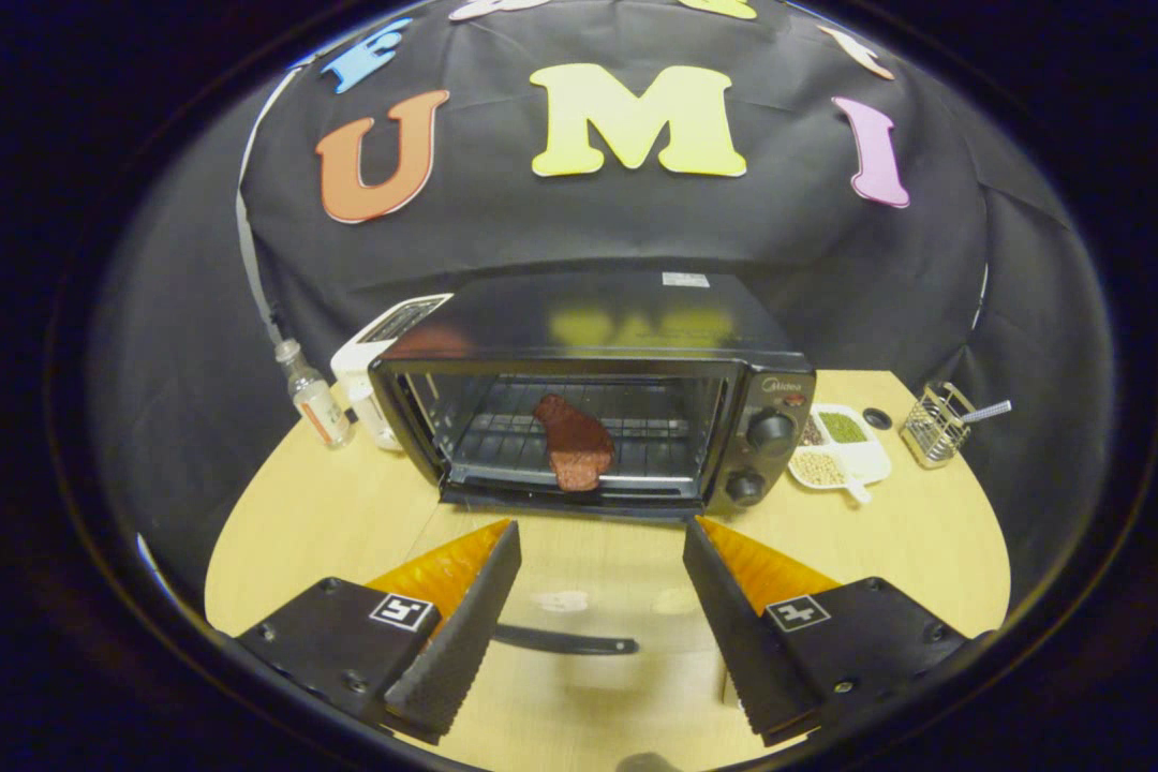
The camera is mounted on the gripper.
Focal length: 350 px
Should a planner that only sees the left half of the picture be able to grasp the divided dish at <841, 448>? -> no
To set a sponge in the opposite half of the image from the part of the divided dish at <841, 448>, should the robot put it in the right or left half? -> left
